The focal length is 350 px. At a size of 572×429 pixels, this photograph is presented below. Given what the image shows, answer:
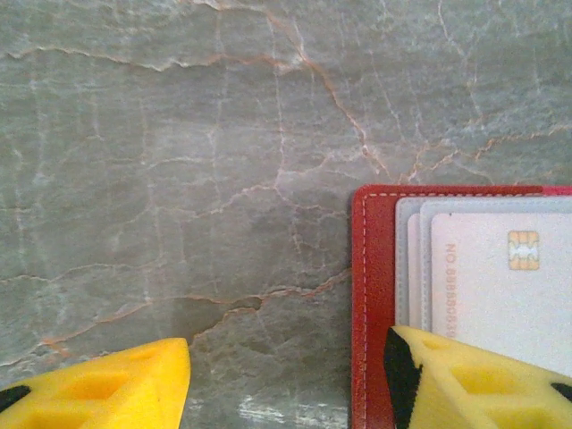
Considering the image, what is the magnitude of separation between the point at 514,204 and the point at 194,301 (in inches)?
4.14

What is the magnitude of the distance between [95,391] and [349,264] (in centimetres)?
7.6

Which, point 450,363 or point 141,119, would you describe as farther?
point 141,119

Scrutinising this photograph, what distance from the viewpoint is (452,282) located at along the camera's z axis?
10.8 cm

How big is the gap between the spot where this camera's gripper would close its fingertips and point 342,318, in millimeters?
27

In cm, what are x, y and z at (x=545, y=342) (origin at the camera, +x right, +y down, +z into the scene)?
(8.1, 3.9, 10.7)

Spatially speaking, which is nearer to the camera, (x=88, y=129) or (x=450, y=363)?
(x=450, y=363)

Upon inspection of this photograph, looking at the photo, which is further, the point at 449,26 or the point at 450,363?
the point at 449,26

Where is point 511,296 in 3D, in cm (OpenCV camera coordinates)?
(7.1, 2.5, 10.8)

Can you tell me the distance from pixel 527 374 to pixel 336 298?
5.6cm

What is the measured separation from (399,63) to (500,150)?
0.141 feet

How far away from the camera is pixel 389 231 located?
4.39 inches

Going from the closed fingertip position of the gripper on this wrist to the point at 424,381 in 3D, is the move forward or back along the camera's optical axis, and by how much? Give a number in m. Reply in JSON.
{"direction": "back", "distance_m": 0.026}

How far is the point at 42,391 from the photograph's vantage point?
0.064 meters

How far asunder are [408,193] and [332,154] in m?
0.028

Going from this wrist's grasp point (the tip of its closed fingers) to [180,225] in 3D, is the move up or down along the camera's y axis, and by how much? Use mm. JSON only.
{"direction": "up", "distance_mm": 31}

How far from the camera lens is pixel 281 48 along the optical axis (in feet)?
0.379

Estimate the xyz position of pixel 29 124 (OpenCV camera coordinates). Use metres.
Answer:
(-0.085, -0.031, 0.118)

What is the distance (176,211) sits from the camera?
11.5cm

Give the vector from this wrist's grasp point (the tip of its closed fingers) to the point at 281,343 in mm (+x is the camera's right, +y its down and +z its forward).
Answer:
(-1, 7, 20)

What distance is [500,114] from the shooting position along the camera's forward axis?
0.370ft

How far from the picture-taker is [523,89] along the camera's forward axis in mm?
113

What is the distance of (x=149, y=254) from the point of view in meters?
0.115

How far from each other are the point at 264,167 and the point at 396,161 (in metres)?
0.043

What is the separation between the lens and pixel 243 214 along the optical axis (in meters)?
0.115
